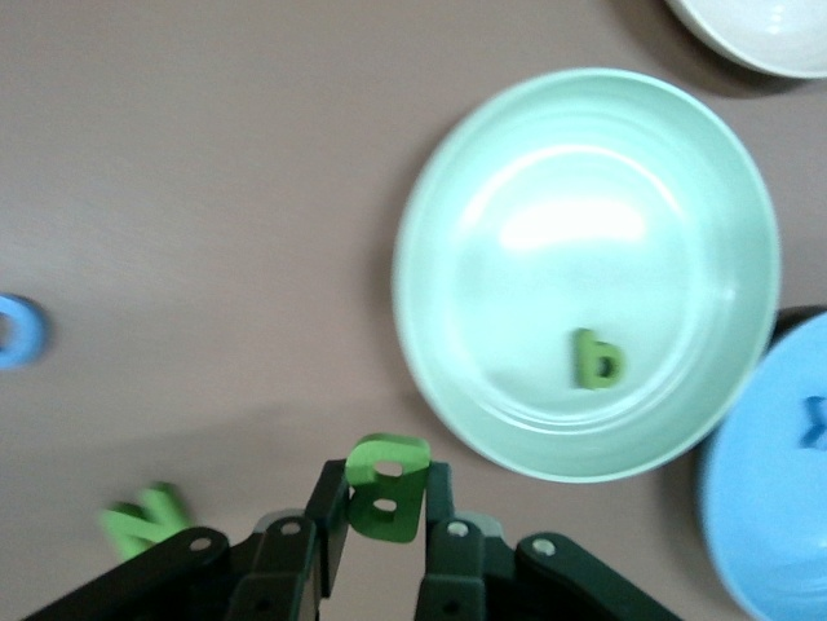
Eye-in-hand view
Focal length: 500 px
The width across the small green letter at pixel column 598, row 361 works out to 1 in.
